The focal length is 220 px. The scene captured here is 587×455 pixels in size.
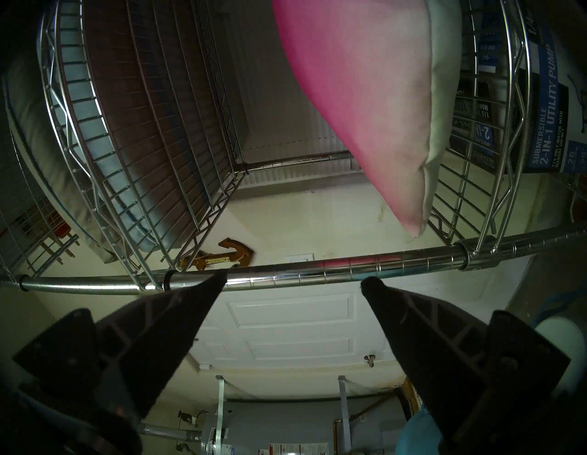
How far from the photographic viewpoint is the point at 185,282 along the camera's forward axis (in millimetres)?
239

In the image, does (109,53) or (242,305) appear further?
(242,305)

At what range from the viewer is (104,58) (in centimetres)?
18.3

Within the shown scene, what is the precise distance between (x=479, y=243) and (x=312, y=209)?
1.894 ft

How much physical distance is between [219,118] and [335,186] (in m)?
0.40

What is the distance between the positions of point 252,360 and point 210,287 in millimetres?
1529

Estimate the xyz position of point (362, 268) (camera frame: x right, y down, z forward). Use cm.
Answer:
(7.0, 4.2, 21.8)

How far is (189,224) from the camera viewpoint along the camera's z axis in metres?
0.35

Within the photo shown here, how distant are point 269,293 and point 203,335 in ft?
1.90

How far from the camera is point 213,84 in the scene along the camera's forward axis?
0.49 metres

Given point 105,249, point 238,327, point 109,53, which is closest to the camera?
point 109,53

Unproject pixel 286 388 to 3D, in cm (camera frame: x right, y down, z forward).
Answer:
(-3.7, 117.1, 149.7)

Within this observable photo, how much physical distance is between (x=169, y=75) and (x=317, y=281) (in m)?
0.38

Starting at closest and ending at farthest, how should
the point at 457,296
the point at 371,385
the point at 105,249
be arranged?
1. the point at 105,249
2. the point at 457,296
3. the point at 371,385

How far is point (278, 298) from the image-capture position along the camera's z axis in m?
1.05

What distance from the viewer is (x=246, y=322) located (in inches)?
45.88

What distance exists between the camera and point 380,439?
42.75 inches

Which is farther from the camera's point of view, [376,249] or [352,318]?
[352,318]

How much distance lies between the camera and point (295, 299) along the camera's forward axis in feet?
3.43

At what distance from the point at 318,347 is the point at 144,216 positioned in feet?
4.23

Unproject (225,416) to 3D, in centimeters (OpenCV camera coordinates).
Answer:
(-48.8, 140.7, 143.1)

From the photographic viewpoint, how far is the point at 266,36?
0.57m
